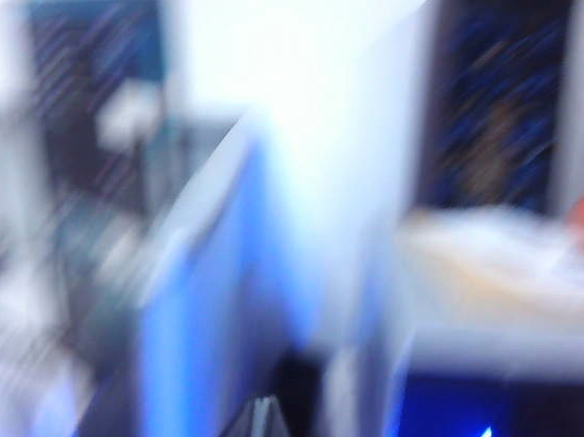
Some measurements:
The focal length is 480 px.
The distance from the camera to the spot at pixel (293, 108) comes out to 87.2 cm.
The z-distance from the camera to the spot at pixel (42, 133) is 83.6 cm.
The 3D distance between the spot at pixel (549, 309) and the spot at pixel (123, 12) comes to 78.7 cm.
